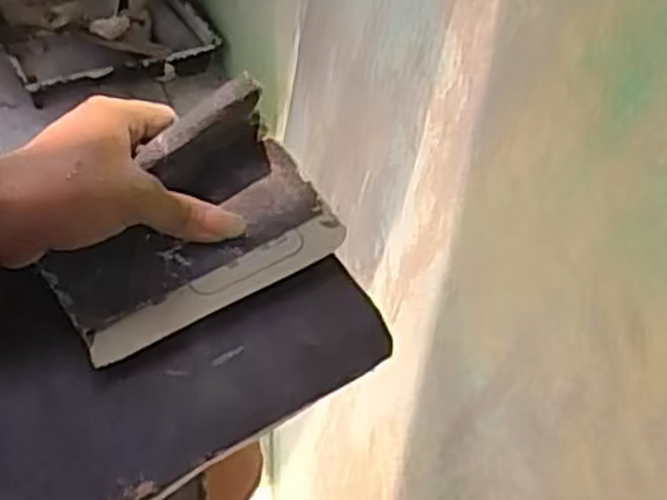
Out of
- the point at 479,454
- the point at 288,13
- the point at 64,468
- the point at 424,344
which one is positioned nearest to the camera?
the point at 64,468

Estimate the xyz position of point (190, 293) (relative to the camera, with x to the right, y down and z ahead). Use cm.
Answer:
(-6.9, 2.1, 38.4)

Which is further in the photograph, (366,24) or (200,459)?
(366,24)

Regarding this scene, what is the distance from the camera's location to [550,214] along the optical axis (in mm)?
382

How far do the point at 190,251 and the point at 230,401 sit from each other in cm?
7.9

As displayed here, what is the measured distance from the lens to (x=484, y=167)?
1.520 feet

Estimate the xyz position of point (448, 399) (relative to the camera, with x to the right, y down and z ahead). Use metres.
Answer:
(0.062, 0.084, 0.474)

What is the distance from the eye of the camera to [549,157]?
389 millimetres

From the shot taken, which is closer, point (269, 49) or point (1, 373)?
point (1, 373)

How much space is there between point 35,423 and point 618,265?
24.2cm

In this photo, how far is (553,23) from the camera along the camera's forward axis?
40.7cm

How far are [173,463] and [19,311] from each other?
100mm

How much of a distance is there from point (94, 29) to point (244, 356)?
3.753 feet

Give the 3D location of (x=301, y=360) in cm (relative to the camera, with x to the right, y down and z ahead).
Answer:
(-1.6, 5.2, 38.5)

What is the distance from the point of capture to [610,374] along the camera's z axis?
32.1cm

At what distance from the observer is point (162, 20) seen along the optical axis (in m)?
1.52

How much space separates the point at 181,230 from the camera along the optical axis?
15.57 inches

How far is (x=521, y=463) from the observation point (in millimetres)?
375

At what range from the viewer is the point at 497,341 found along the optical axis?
41.9 cm

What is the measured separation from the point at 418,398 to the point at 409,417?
0.02 meters

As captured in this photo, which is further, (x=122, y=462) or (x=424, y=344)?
(x=424, y=344)

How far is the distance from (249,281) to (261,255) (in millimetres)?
17

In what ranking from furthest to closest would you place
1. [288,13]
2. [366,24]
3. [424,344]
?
[288,13]
[366,24]
[424,344]
